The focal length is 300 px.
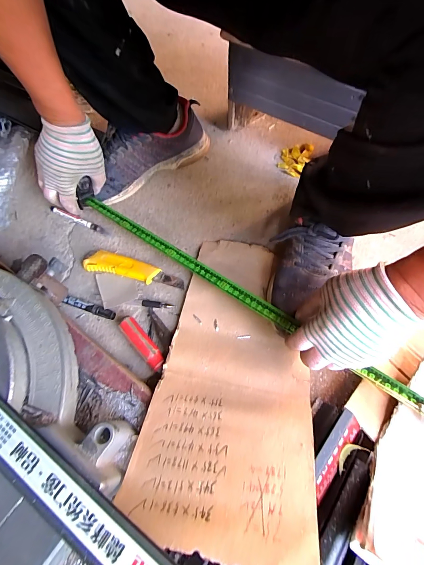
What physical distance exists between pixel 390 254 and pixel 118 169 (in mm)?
481

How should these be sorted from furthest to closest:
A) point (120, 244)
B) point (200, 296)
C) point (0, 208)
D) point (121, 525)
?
point (0, 208) > point (120, 244) > point (200, 296) > point (121, 525)

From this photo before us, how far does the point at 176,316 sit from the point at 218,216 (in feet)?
0.666

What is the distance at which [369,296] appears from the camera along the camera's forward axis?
0.304m

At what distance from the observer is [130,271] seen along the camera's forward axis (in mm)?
480

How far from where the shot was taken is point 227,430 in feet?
1.111

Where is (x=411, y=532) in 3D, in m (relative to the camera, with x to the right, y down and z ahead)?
(0.197, 0.246, 0.298)

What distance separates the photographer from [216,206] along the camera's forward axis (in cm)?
55.8

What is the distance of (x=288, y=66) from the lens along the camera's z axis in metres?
0.468

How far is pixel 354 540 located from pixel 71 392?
0.320 metres

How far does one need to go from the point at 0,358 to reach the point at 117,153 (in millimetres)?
373

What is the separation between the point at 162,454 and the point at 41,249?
40.1 centimetres

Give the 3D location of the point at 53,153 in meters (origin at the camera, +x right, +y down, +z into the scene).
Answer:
(-0.234, -0.189, 0.446)

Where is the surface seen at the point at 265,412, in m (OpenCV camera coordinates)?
(0.064, 0.153, 0.357)

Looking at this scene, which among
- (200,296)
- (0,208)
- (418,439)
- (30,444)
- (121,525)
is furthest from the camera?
(0,208)

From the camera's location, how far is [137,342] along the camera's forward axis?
1.348 ft

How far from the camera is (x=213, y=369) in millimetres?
395

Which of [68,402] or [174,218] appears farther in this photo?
[174,218]

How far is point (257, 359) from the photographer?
407mm

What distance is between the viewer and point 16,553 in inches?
10.00

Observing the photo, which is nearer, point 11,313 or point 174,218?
point 11,313

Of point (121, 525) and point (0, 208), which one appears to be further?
point (0, 208)

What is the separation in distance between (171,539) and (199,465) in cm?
6.5
